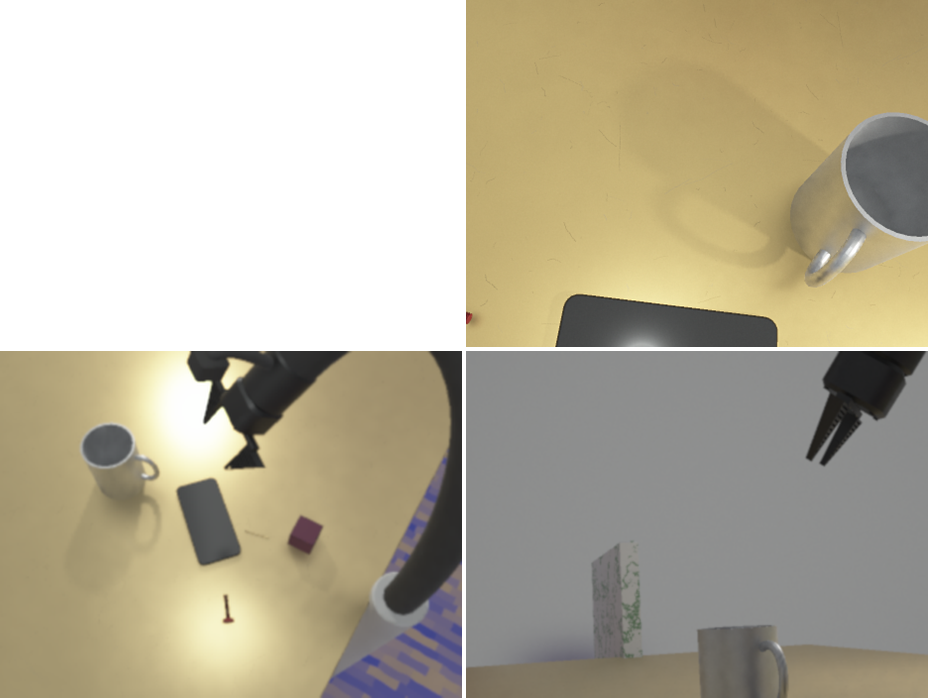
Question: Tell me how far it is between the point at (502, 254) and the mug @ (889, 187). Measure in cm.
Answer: 31 centimetres

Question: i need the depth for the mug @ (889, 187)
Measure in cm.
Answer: 42 centimetres

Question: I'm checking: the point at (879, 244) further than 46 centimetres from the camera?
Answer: No

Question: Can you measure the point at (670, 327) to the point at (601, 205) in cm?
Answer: 11 centimetres

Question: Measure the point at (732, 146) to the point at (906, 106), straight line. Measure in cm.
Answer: 18 centimetres

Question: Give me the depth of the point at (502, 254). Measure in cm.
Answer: 38 centimetres

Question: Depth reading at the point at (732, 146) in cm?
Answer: 44 centimetres

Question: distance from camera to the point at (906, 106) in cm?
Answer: 48 centimetres

